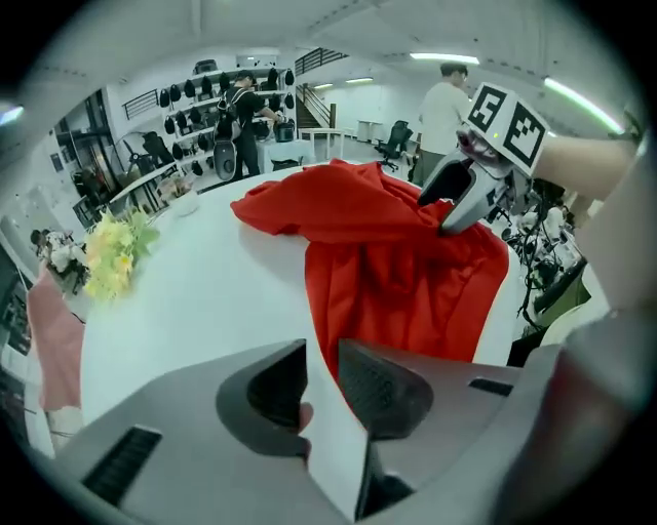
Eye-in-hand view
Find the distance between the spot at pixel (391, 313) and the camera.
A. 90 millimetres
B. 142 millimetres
B. 142 millimetres

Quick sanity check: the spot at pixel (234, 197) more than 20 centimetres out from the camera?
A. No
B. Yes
B. Yes

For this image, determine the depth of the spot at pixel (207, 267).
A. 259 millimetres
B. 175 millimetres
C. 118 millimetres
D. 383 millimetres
B. 175 millimetres

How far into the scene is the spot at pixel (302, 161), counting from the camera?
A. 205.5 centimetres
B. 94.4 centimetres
A. 205.5 centimetres

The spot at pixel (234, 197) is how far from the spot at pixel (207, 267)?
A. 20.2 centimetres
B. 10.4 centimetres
A. 20.2 centimetres

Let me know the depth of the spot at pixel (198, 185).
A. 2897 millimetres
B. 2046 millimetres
B. 2046 millimetres

